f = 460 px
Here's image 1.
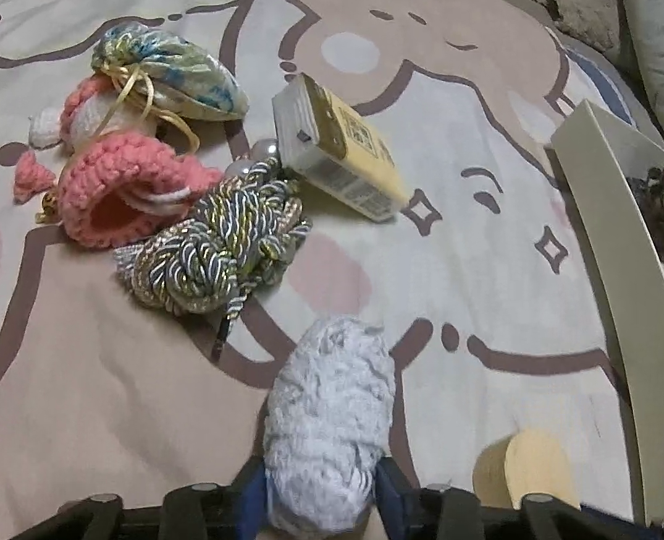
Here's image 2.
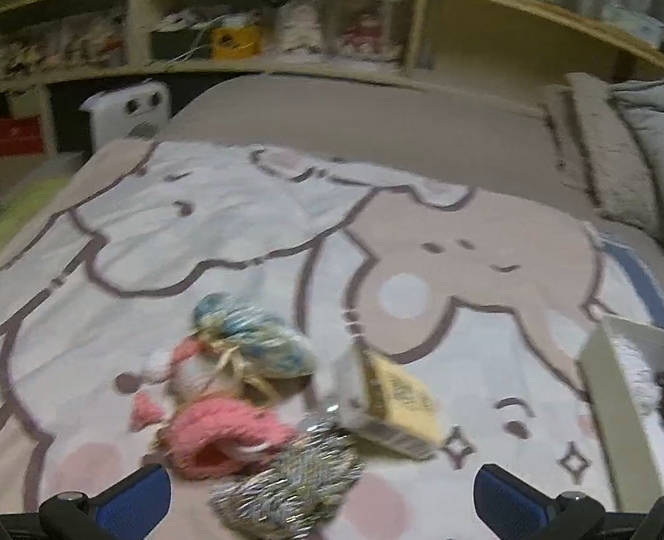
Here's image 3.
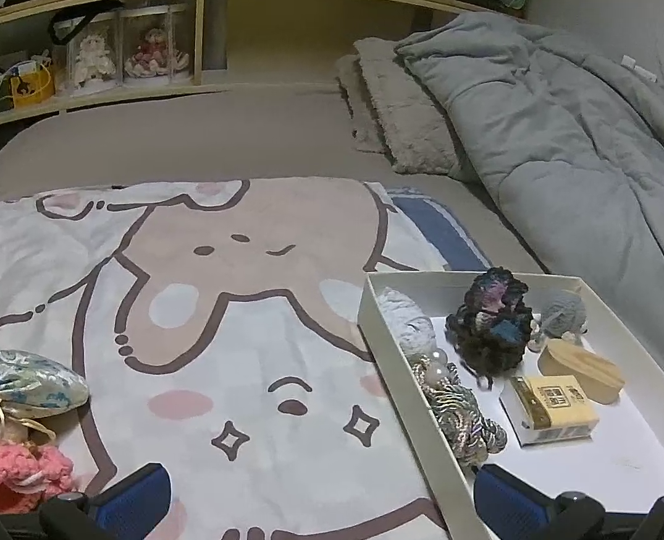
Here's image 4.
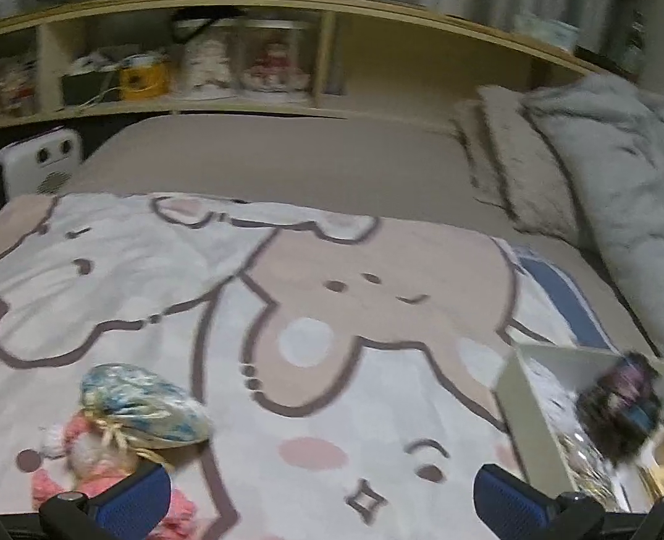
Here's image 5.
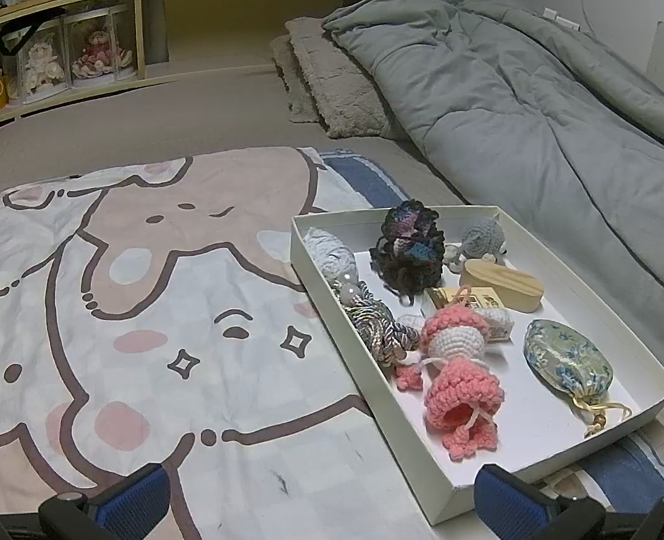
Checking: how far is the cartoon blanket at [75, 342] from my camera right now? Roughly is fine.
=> 366 millimetres
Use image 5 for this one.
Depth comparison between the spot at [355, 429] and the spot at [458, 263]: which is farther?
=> the spot at [458, 263]
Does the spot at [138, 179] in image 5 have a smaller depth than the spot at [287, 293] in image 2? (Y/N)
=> N
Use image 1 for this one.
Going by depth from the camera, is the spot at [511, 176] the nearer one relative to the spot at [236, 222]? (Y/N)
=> N
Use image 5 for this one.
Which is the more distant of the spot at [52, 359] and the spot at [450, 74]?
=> the spot at [450, 74]
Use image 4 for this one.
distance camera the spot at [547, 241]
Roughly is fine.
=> 744 millimetres
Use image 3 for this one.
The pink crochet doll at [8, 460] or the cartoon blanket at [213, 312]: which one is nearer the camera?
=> the pink crochet doll
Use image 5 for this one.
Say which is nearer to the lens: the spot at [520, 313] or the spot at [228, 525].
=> the spot at [228, 525]
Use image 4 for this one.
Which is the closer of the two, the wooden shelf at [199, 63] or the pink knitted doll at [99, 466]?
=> the pink knitted doll
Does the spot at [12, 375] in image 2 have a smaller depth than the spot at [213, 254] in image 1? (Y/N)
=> N
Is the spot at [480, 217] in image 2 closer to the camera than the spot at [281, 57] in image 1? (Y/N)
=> N
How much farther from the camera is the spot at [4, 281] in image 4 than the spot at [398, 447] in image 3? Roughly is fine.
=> 81 millimetres
